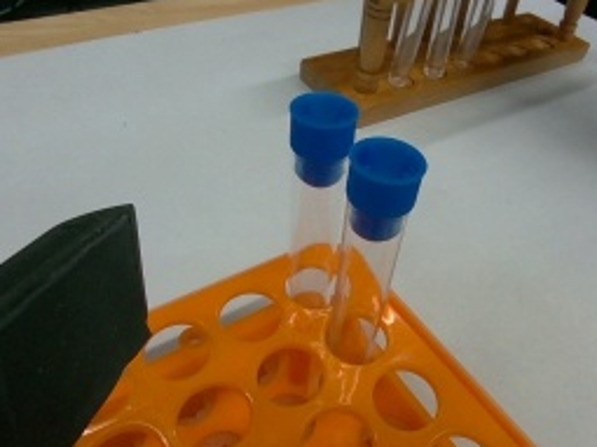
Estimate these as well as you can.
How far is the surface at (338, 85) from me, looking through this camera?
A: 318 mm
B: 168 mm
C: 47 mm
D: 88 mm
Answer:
A: 318 mm
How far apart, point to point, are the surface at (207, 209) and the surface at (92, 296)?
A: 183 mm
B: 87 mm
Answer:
A: 183 mm
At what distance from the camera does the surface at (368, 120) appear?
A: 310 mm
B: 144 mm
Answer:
A: 310 mm
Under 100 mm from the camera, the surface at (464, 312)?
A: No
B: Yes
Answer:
A: No
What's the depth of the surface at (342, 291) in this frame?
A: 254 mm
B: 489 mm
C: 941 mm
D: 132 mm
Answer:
D: 132 mm
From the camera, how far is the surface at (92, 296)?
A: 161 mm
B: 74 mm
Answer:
B: 74 mm
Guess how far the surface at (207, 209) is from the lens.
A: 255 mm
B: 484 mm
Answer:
A: 255 mm
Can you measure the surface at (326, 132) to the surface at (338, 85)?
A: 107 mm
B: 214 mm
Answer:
B: 214 mm
